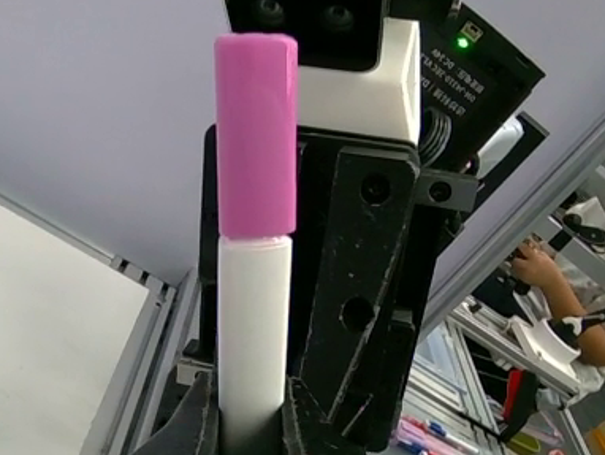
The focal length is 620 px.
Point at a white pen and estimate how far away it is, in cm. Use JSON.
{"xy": [254, 64], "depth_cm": 9.7}
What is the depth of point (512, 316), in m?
1.484
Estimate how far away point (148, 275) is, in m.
0.805
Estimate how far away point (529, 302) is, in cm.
148.4
